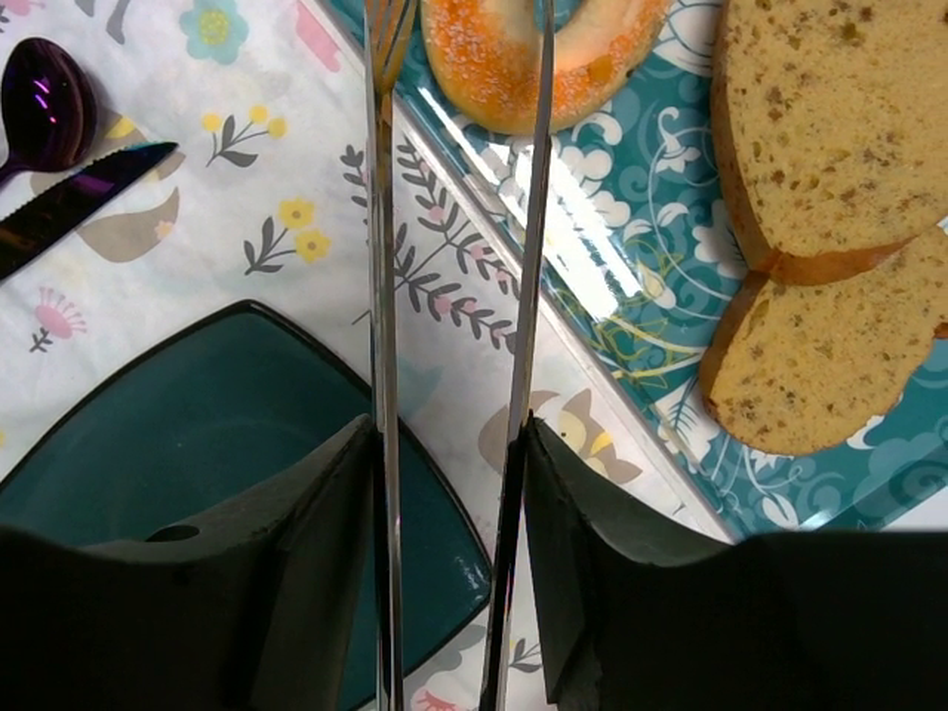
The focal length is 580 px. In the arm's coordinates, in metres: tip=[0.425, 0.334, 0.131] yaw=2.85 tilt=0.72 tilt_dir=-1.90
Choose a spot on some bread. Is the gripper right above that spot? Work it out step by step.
Bread: pixel (831, 88)
Going straight down, the gripper lands at: (451, 360)
Offset right in the image ≈ 0.132 m
Offset up in the image ≈ 0.104 m
Image right, in the arm's axes = (cos(yaw), sin(yaw)) = (cos(2.85), sin(2.85)) = (-0.958, 0.287)
Image up, in the arm's axes = (-sin(yaw), cos(yaw)) = (-0.287, -0.958)
Move = offset right × image right + offset up × image up = 0.132 × (-0.958, 0.287) + 0.104 × (-0.287, -0.958) = (-0.156, -0.062) m
Goal = tip + move = (0.425, 0.334) + (-0.156, -0.062) = (0.269, 0.272) m
Distance to move = √((-0.156)² + (-0.062)²) = 0.168 m
Lined up (within 0.02 m)? 0.168 ≥ 0.02, so no
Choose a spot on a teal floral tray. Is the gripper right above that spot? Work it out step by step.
Teal floral tray: pixel (646, 267)
Going straight down, the gripper lands at: (451, 360)
Offset right in the image ≈ 0.083 m
Offset up in the image ≈ 0.041 m
Image right, in the arm's axes = (cos(yaw), sin(yaw)) = (cos(2.85), sin(2.85)) = (-0.958, 0.287)
Image up, in the arm's axes = (-sin(yaw), cos(yaw)) = (-0.287, -0.958)
Move = offset right × image right + offset up × image up = 0.083 × (-0.958, 0.287) + 0.041 × (-0.287, -0.958) = (-0.091, -0.015) m
Goal = tip + move = (0.425, 0.334) + (-0.091, -0.015) = (0.334, 0.319) m
Distance to move = √((-0.091)² + (-0.015)²) = 0.092 m
Lined up (within 0.02 m)? 0.092 ≥ 0.02, so no
